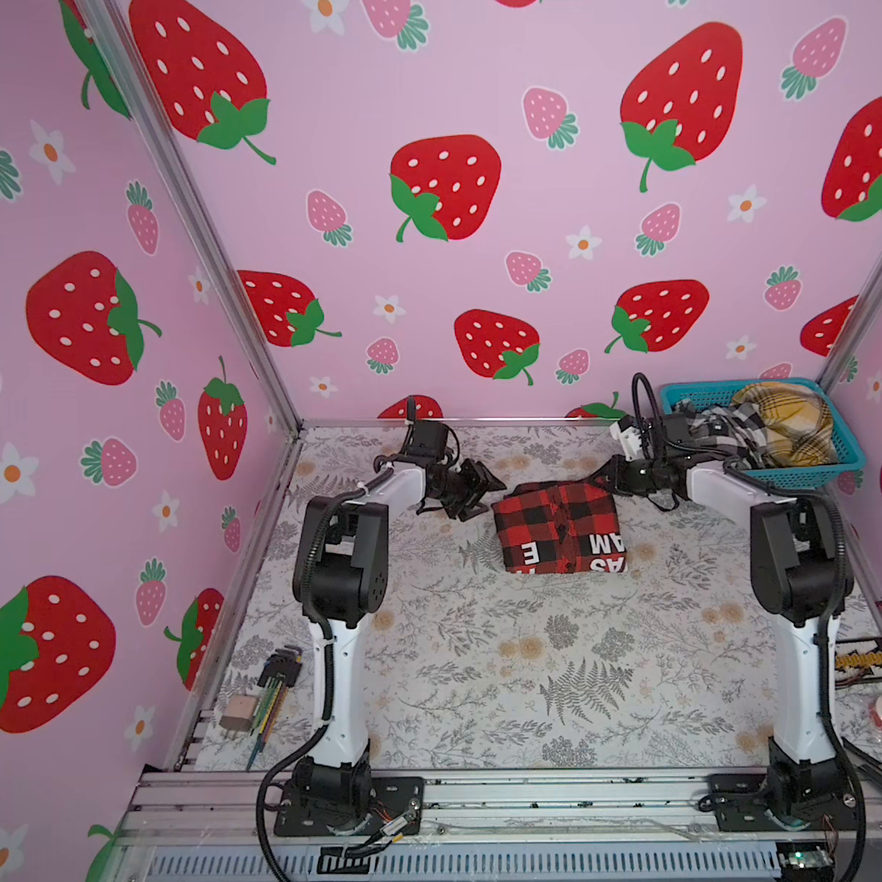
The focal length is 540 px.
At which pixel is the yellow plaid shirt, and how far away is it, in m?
(800, 424), 1.086 m
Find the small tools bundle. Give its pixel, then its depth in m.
(281, 672), 0.853 m
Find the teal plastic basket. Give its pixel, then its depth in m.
(814, 476), 1.064 m
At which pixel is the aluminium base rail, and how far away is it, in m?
(470, 810), 0.766 m
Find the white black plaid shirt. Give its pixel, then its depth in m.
(737, 428), 1.099 m
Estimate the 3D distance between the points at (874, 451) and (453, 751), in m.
0.944
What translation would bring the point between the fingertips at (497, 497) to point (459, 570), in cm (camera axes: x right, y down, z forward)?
-6.8, 13.4, -4.6
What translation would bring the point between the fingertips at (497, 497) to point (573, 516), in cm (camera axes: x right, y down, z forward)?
14.4, 3.1, -5.7
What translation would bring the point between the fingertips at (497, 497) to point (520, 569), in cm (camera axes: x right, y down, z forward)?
4.6, 12.0, -11.3
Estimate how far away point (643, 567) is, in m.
1.002
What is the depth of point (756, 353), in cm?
113.6
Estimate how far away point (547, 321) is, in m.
1.076
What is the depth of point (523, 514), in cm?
98.9
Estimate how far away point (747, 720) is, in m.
0.831
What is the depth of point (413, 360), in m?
1.148
